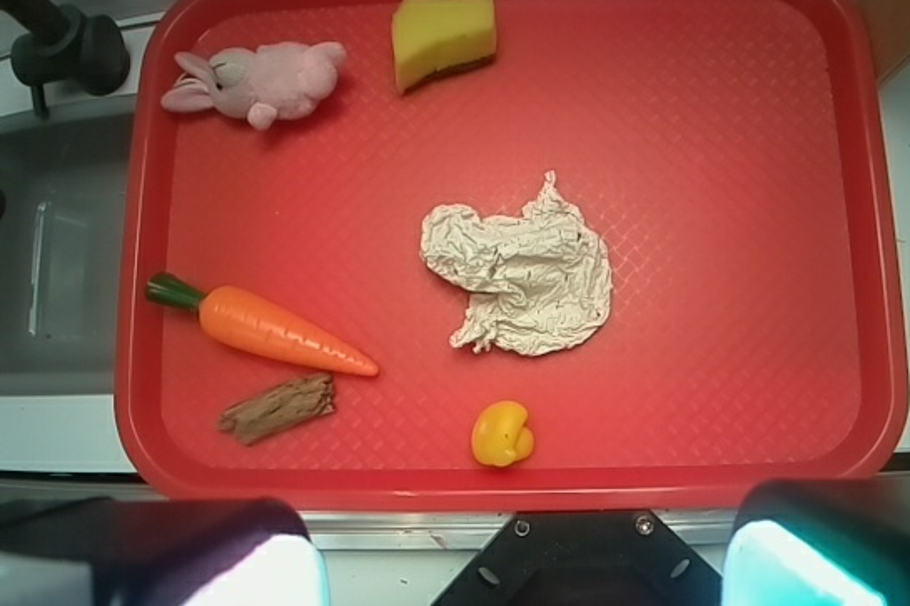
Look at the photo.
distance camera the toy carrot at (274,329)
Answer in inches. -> 11.0
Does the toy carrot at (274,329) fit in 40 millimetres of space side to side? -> Yes
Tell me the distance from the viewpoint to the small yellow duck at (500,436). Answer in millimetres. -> 264
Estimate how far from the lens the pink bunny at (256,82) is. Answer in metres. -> 0.285
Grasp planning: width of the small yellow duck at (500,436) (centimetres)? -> 3.0
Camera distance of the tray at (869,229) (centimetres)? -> 27.9
